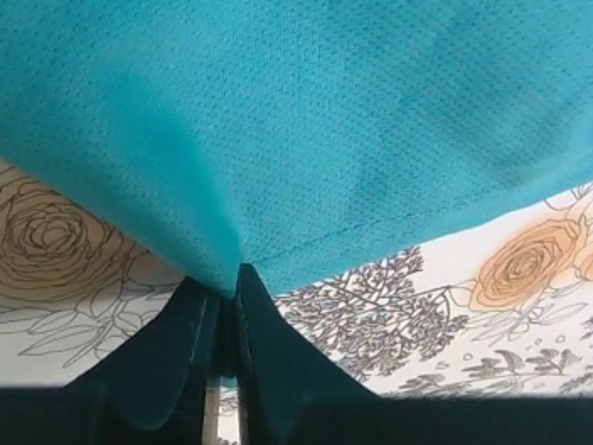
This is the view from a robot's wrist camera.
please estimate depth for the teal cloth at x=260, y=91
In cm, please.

12.2

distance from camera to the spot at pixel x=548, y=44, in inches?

5.3

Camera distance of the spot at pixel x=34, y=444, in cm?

3.1

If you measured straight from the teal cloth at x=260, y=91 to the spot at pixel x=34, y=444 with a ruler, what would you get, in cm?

9.7

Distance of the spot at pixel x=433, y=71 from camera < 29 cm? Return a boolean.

True

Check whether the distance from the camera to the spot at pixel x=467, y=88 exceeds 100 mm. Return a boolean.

True

